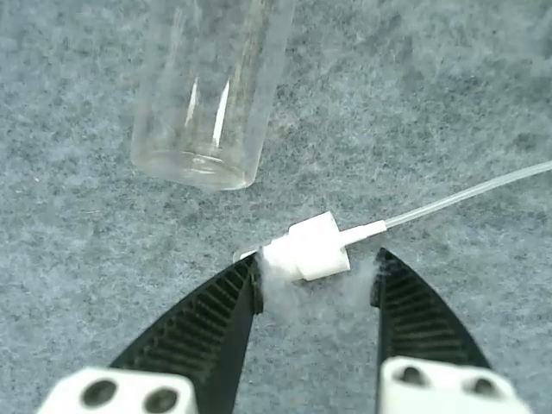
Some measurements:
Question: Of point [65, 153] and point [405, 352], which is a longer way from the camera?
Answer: Point [65, 153].

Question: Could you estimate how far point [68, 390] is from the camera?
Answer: 0.073 metres.

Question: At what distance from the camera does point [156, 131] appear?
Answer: 0.151 metres.

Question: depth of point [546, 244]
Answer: 0.153 metres.

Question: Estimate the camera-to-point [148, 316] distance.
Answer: 0.171 metres.

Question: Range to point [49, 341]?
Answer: 0.178 metres.

